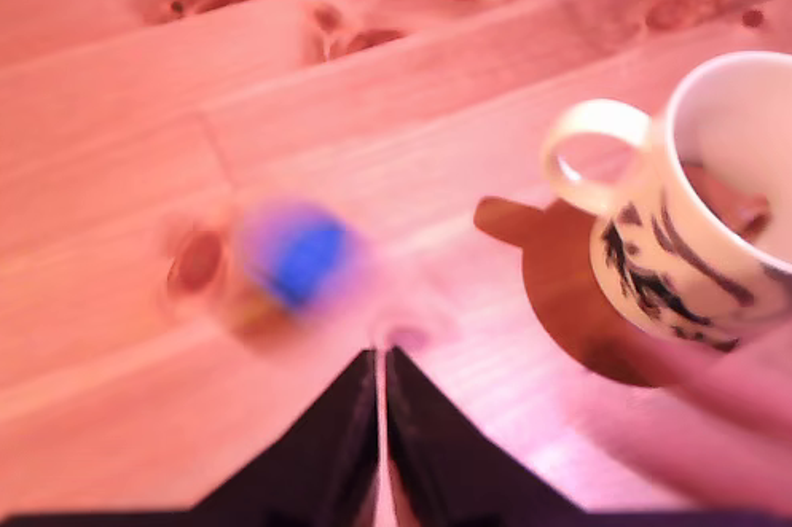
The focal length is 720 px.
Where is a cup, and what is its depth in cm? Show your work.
Position in the image: (657, 261)
Opposite edges: (683, 80), (767, 329)
Size in pixels = sqrt((767 - 683)^2 + (329 - 80)^2) = 263 px
True size ≈ 8.7 cm
Depth = focal length * true size / size in pixels = 720 * 8.7 / 263 = 23.8 cm
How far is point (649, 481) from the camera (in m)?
0.253
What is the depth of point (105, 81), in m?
0.312
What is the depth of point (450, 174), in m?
0.305
